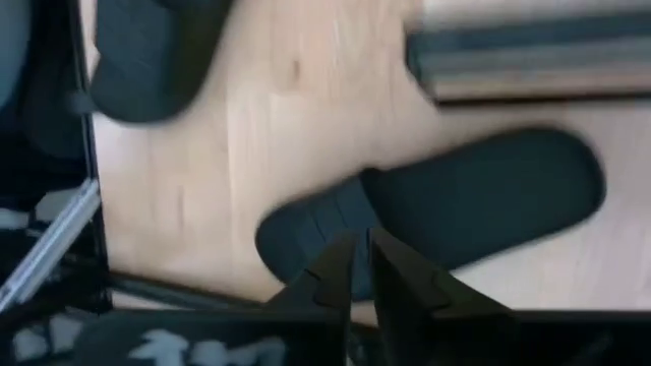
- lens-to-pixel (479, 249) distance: 0.232 metres
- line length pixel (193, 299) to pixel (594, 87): 0.403 metres
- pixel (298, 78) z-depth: 0.284 metres
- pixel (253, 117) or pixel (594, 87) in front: pixel (594, 87)
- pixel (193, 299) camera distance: 0.362 metres
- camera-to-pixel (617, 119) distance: 0.211 metres
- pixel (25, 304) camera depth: 0.335 metres
